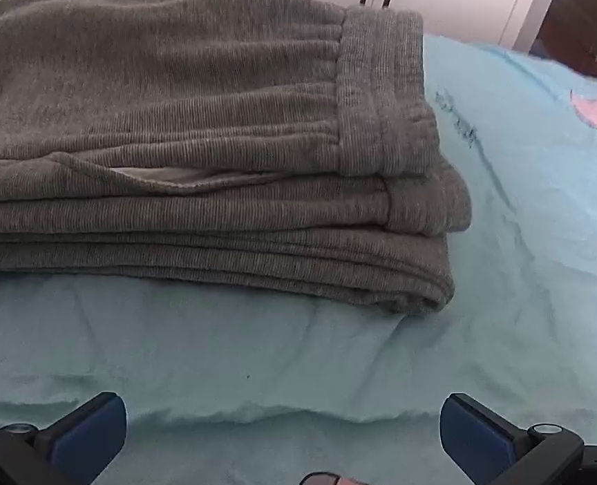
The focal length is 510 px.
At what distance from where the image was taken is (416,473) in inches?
7.68

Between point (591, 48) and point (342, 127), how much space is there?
273.2 centimetres

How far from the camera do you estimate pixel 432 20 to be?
1.22m

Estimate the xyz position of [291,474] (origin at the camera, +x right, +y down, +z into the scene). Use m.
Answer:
(-0.002, 0.091, 0.186)

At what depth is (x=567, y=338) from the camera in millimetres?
264

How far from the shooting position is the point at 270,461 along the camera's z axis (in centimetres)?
18.8

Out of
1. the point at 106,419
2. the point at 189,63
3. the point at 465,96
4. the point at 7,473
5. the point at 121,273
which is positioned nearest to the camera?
the point at 7,473

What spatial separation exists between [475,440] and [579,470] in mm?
32

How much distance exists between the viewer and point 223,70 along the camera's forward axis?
261mm

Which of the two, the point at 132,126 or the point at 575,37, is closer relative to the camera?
the point at 132,126

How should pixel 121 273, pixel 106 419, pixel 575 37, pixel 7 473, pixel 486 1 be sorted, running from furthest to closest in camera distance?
pixel 575 37
pixel 486 1
pixel 121 273
pixel 106 419
pixel 7 473

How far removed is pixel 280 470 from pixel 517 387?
129 mm

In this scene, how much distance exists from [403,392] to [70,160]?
17.8cm

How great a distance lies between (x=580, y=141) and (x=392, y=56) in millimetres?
289

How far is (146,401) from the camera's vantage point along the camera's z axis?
193 mm

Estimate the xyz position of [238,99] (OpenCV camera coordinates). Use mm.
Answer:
(-28, -69, 236)

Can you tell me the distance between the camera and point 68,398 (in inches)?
7.36

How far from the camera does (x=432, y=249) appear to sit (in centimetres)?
23.8

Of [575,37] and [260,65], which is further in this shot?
[575,37]

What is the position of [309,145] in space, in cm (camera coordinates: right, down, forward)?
(0.5, -4.2, 21.5)

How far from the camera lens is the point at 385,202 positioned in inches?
8.88

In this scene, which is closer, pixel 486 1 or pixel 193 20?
pixel 193 20

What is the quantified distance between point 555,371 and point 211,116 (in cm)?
22.3
